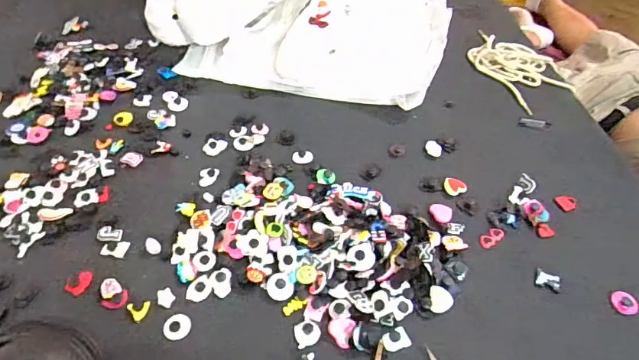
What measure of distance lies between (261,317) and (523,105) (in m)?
0.515

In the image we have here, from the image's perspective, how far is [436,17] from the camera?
0.749 metres

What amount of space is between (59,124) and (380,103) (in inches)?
18.57

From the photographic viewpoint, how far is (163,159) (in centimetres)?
59.5

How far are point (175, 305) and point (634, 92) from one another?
3.691ft

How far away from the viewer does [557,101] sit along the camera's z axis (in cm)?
69.2

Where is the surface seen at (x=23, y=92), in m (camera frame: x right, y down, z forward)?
(-0.452, -0.133, 0.673)

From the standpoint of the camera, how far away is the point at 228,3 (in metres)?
0.731

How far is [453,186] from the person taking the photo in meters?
0.565

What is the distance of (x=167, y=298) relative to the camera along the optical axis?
458mm

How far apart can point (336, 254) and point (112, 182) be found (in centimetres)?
30.8

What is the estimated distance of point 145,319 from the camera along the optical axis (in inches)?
17.54

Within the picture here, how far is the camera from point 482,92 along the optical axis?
2.313ft

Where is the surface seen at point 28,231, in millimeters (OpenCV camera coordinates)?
(-336, 59, 510)

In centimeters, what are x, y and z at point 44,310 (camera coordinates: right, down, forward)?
(-28.1, 13.4, 45.3)

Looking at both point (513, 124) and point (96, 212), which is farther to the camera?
point (513, 124)

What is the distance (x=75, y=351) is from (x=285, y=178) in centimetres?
29.7

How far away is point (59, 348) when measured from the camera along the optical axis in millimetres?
349

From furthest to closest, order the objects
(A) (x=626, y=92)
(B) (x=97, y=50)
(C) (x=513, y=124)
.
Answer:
(A) (x=626, y=92) > (B) (x=97, y=50) > (C) (x=513, y=124)

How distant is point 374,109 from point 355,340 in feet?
1.243

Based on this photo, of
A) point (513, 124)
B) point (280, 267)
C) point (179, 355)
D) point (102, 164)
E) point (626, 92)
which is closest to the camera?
point (179, 355)

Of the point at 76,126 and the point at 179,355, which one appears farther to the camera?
the point at 76,126

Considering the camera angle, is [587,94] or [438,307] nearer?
[438,307]
